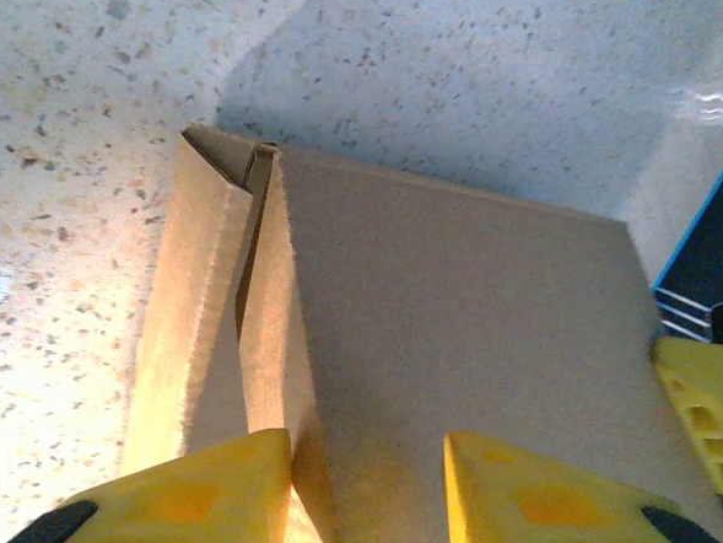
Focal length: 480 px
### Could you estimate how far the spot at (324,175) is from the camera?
4.6 inches

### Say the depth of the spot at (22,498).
5.5 inches

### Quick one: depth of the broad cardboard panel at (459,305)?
5.0 inches

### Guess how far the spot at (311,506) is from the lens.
3.4 inches

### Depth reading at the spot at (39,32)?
3.9 inches

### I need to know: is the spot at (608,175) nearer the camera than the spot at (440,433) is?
nope

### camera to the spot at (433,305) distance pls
4.8 inches

